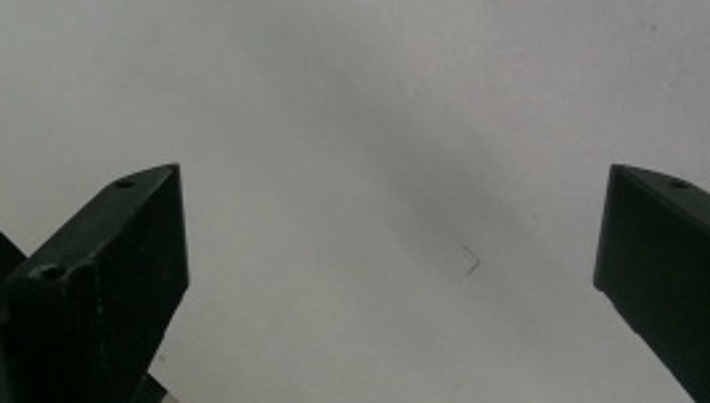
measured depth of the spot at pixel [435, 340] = 0.170 metres
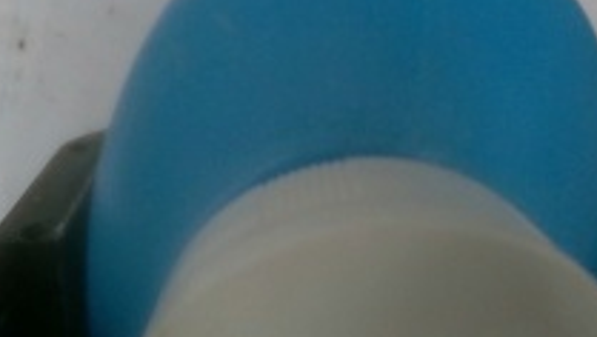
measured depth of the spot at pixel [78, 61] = 0.239 metres
